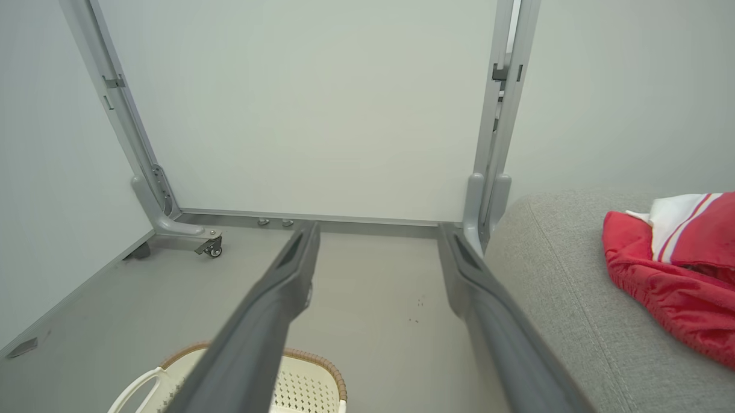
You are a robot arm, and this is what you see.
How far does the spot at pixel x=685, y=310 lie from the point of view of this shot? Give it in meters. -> around 0.217 meters
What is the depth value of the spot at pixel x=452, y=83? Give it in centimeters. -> around 68.0 centimeters
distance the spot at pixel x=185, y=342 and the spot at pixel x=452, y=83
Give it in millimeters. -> around 837 millimeters
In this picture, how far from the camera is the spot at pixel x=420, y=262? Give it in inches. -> around 32.7 inches
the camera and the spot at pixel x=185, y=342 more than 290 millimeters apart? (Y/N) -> Y
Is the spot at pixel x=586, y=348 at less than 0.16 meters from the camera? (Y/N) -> N
